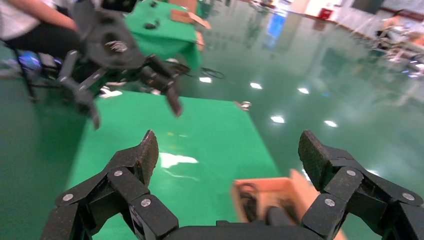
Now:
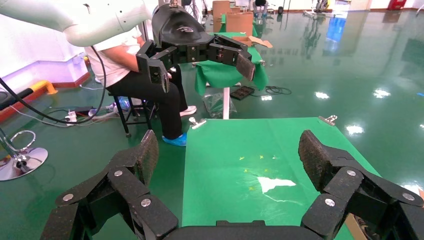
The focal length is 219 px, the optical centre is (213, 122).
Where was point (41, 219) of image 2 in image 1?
out of view
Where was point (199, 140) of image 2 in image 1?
[109, 111]
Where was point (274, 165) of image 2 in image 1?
[180, 142]
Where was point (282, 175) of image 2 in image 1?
[185, 152]
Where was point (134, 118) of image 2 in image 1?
[44, 81]
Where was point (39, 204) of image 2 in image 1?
out of view
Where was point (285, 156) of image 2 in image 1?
[194, 134]
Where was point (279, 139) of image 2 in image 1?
[193, 118]
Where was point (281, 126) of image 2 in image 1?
[198, 106]
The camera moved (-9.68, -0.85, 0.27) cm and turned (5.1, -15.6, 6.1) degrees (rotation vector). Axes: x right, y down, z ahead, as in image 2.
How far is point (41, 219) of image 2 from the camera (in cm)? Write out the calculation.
Same point in image 1: out of view, so can't triangulate
Depth ≈ 116.3 cm
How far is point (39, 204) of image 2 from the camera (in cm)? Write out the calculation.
Same point in image 1: out of view, so can't triangulate
Depth ≈ 124.5 cm
